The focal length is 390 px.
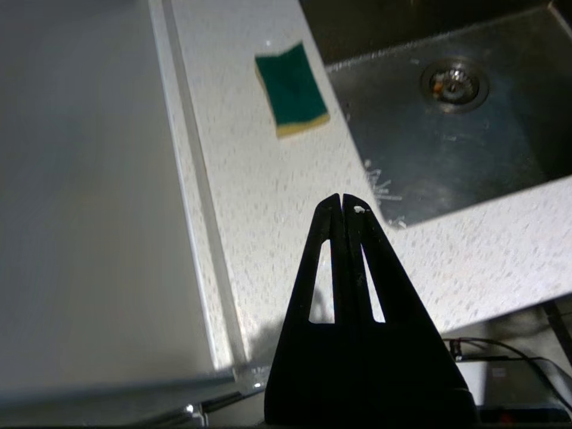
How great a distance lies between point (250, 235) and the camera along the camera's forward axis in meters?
0.374

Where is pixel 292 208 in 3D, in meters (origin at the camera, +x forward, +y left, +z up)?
(0.377, -0.008, 0.006)

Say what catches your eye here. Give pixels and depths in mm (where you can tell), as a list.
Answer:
- sponge [291,90]: 417 mm
- sink [496,126]

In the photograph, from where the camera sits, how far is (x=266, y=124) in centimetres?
41.9

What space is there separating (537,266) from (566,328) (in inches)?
32.37

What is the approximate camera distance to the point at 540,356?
920 mm

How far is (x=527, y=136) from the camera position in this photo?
62.7 cm

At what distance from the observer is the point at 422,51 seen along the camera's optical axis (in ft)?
2.415

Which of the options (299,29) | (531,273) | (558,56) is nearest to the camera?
(531,273)

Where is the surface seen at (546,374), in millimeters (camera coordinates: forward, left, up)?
(909, -649, -399)

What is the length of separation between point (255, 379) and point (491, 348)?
85.5 cm

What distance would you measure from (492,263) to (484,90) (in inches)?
18.31

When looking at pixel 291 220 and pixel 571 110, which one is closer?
pixel 291 220

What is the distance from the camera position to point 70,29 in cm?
47.1

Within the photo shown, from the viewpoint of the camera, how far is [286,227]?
370mm

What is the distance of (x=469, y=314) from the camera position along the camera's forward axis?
32.5cm

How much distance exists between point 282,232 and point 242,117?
0.467 ft
